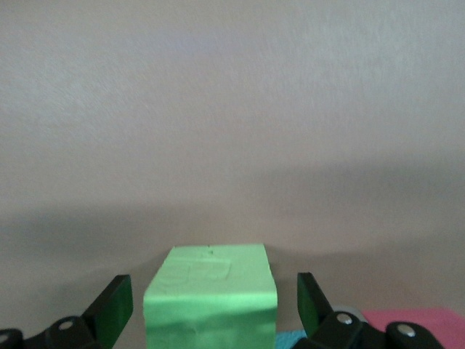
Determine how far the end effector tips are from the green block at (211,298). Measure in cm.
4.4 cm
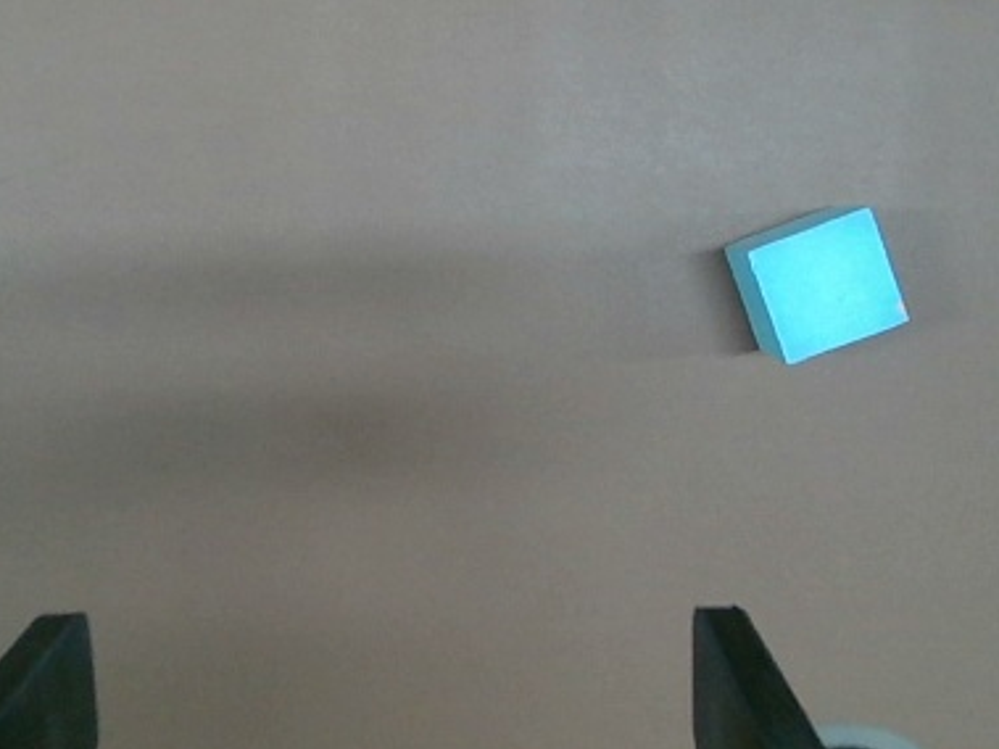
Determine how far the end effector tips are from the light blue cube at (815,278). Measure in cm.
37.0 cm
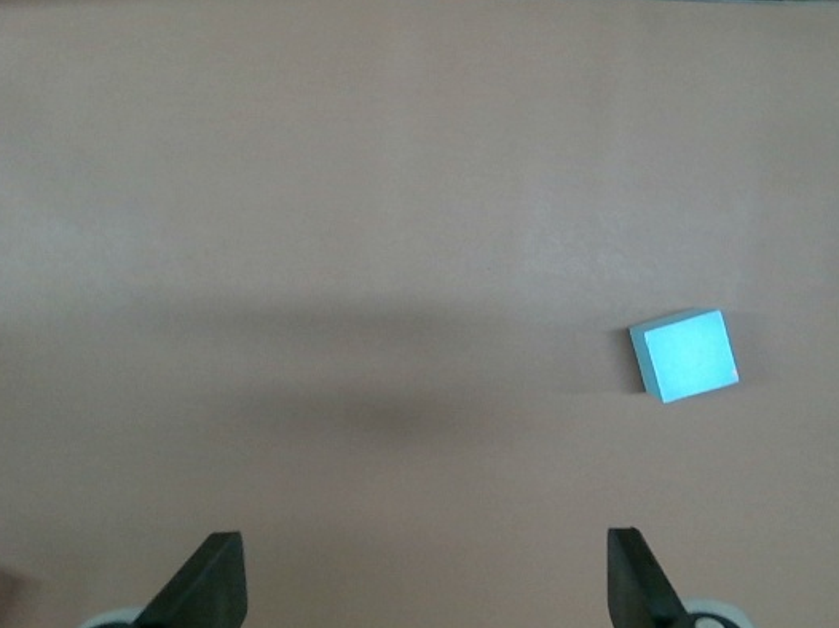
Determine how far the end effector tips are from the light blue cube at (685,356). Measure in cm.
36.5 cm
